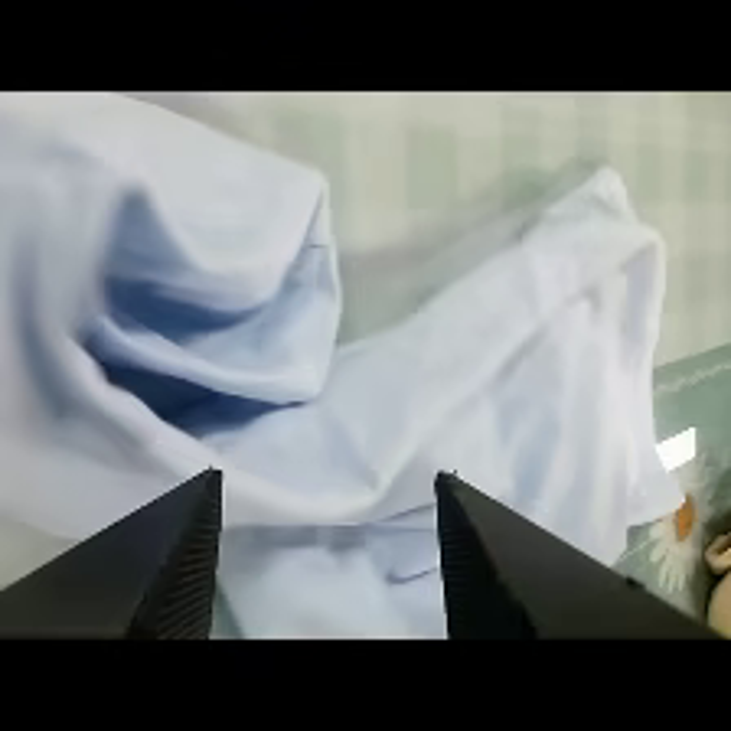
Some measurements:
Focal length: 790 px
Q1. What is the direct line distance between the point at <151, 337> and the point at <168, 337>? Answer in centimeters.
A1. About 0.9cm

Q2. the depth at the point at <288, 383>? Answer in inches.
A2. About 11.9in

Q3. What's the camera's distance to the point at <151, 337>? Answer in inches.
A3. About 10.7in

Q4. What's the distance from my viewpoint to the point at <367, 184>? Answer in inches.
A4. About 13.7in

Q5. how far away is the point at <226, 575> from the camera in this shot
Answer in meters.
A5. About 0.309m

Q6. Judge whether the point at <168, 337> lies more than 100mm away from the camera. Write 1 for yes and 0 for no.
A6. 1

